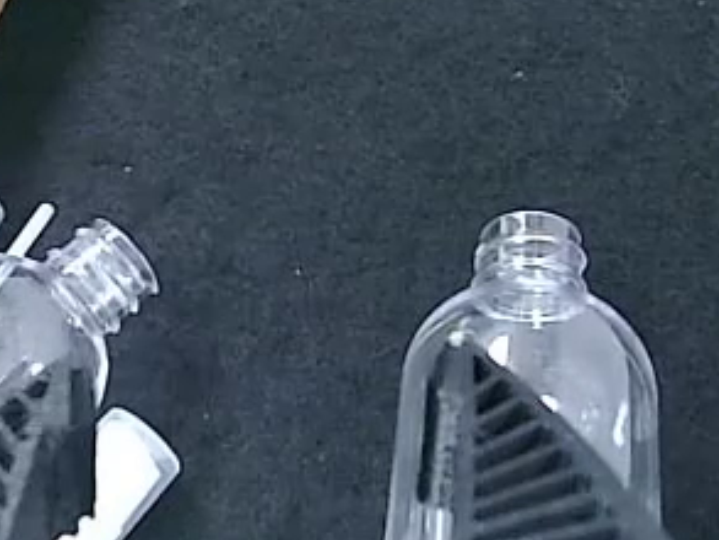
The depth at the point at (101, 148) is 0.252 m.
Checking the point at (226, 121) against the point at (332, 420), the farther from the camera turns out to be the point at (226, 121).
The z-distance from the camera to the point at (177, 244) is 0.238 m.
Between the point at (101, 148) and the point at (177, 244), the distance is 0.034 m.
In this image, the depth of the point at (209, 499) is roughly 0.207 m.
